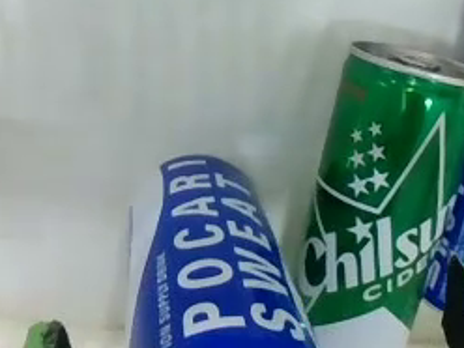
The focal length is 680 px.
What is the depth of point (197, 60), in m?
0.252
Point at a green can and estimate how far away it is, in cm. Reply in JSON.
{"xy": [406, 105], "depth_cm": 21.5}
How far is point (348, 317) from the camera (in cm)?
23.8
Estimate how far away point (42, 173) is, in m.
0.258
